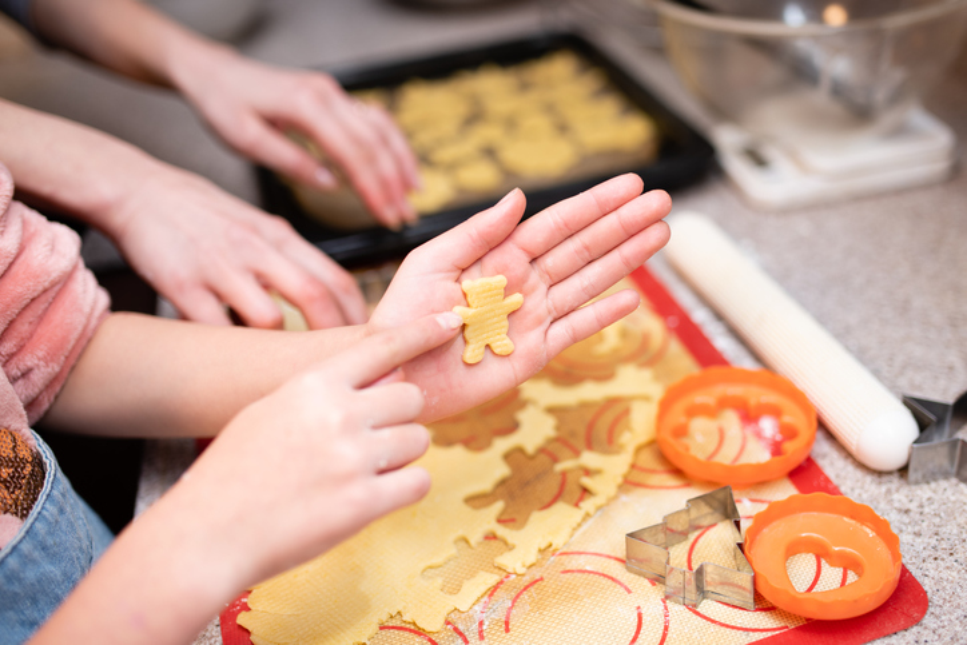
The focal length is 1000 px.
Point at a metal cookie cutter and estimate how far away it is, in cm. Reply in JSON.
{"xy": [707, 573], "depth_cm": 52.3}
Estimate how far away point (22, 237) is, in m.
0.57
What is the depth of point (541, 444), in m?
0.63
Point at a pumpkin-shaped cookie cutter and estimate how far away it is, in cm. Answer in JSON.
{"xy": [751, 405], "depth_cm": 62.2}
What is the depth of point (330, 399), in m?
0.47
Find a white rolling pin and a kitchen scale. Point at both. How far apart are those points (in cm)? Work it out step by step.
White rolling pin: at (794, 343), depth ≈ 64.1 cm
Kitchen scale: at (834, 160), depth ≈ 80.1 cm
Offset across the image ≈ 16.5 cm
Depth offset = 80.1 - 64.1 = 16.0 cm
Total distance = √(offset across the image² + depth offset²) = √(16.5² + 16.0²) = 23.0 cm
